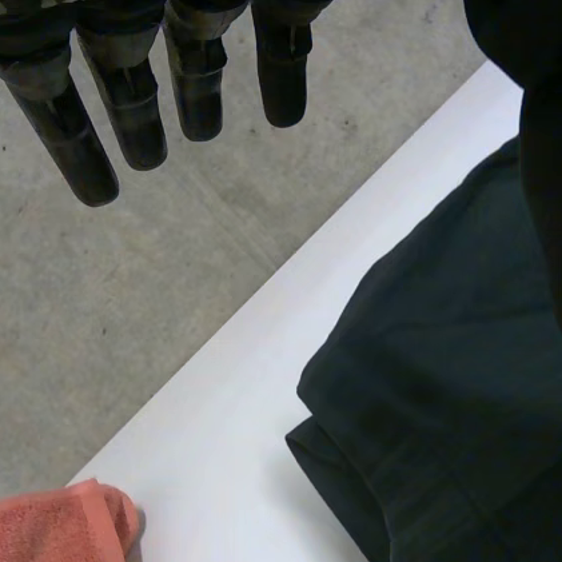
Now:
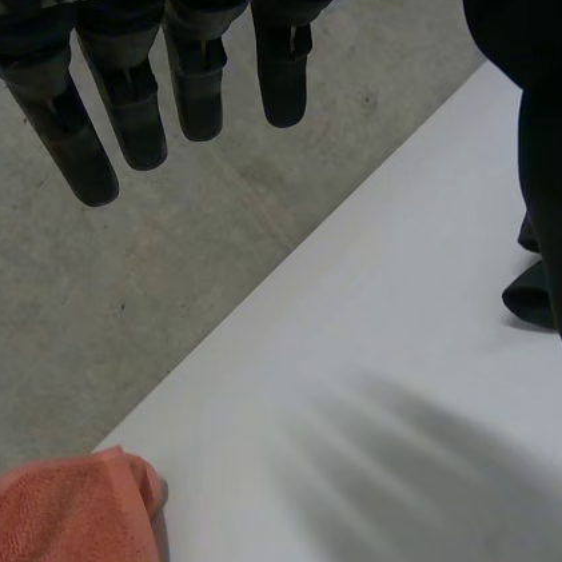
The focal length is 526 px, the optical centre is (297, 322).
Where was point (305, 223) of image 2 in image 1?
[286, 245]
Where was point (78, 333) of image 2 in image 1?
[58, 358]
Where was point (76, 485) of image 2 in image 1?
[49, 520]
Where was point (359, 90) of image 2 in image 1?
[339, 113]
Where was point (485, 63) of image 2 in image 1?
[462, 85]
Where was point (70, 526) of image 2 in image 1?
out of view
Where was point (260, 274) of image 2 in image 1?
[243, 296]
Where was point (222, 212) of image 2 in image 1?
[203, 236]
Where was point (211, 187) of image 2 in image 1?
[192, 211]
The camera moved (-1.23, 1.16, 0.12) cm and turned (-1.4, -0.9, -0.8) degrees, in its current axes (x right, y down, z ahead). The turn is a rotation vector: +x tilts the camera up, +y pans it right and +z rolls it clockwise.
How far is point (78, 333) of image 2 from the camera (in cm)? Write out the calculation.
Same point in image 1: (58, 358)
Lens distortion: small
Without the rotation = (58, 358) rotated by (1.4, 0.9, 0.8) degrees = (68, 342)
Disparity in x = 68 - 78 = -10 px
Pixels from centre = 68 - 297 = -229 px
Depth = (focal length * move right - pixels from centre * move ahead) / disparity = (526 * (-1.23) - (-229) * 0.12) / (-10) = (-646.98 - (-27.48)) / (-10) = -619.5 / (-10) = 62.0 cm
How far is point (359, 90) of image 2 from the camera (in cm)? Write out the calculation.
Same point in image 1: (339, 113)
Lens distortion: small
Without the rotation = (339, 113) rotated by (1.4, 0.9, 0.8) degrees = (351, 98)
Disparity in x = 351 - 359 = -8 px, too small to triangulate
Depth by eye ~ 70.1 cm
